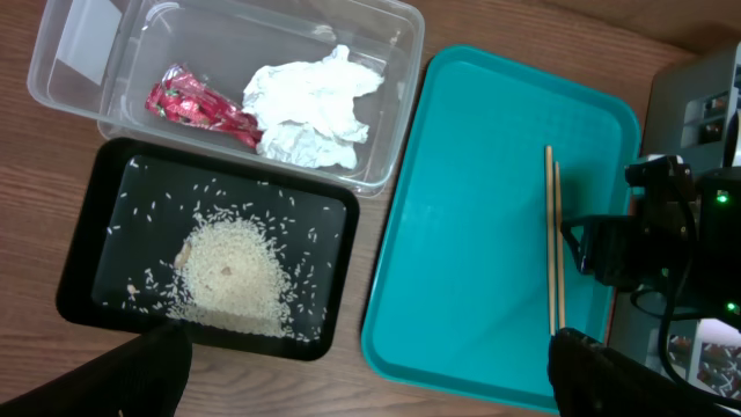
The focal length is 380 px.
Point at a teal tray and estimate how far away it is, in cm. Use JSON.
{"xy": [456, 337], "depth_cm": 45.8}
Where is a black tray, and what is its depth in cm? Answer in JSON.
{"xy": [111, 255], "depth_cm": 39.9}
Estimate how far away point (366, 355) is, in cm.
42.8
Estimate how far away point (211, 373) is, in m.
0.412
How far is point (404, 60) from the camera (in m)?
0.397
